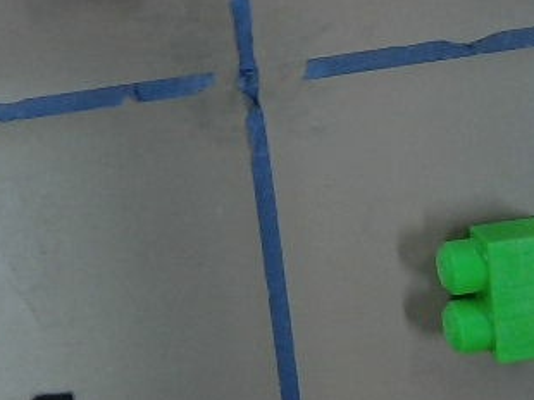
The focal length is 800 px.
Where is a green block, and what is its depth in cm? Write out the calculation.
Location: (503, 275)
Edge pixels: (497, 223), (512, 360)
Size in the image = √((512 - 497)² + (360 - 223)²) = 138 px
Physical size ≈ 6.7 cm
Distance from the camera = focal length × physical size / size in the image = 800 × 6.7 / 138 = 38.8 cm
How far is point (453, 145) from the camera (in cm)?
41.2
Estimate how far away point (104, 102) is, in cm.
40.0
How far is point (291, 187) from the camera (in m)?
0.411
